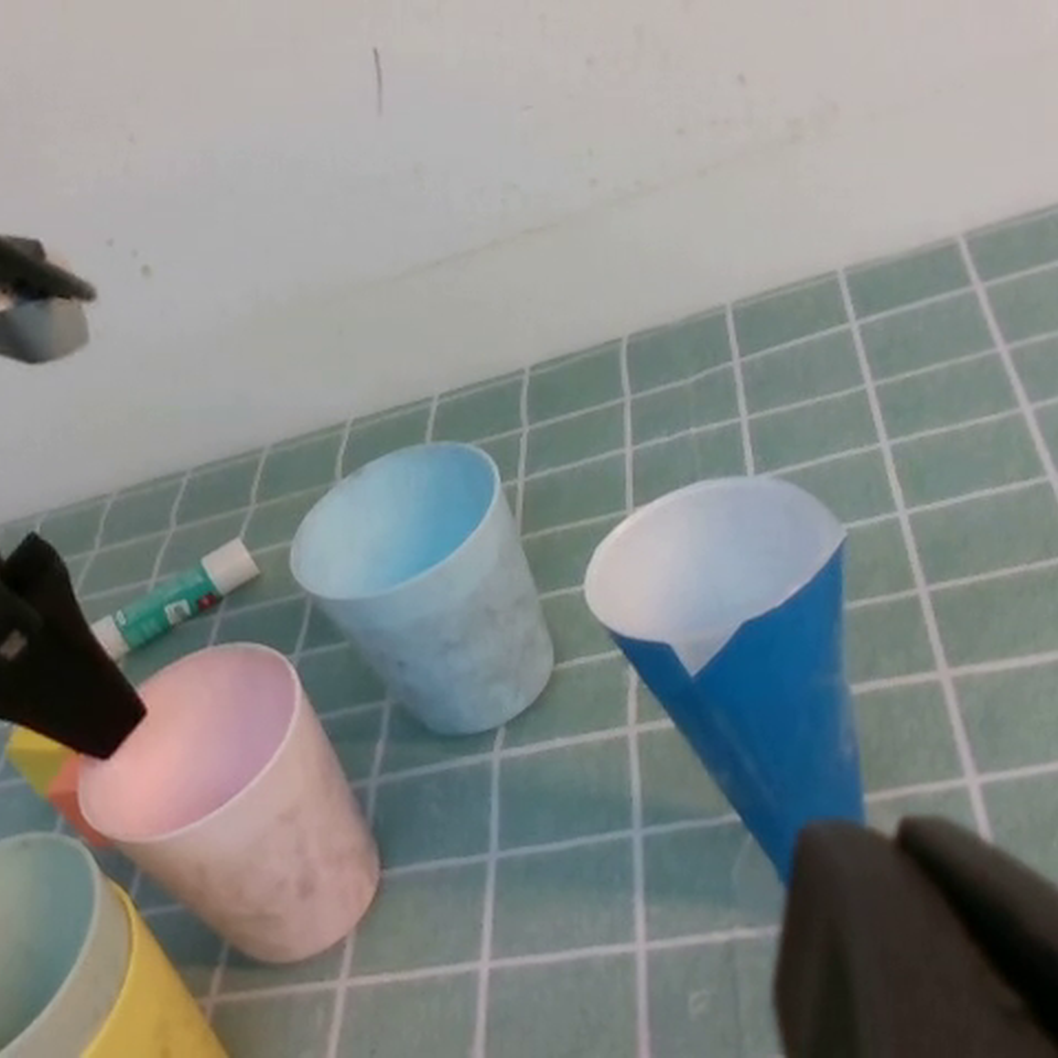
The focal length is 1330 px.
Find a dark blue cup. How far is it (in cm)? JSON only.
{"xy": [746, 660], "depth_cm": 30.0}
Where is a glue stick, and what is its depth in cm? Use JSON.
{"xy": [170, 602], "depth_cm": 63.4}
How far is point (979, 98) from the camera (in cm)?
55.2
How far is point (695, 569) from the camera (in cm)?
34.2
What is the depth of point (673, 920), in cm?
40.0
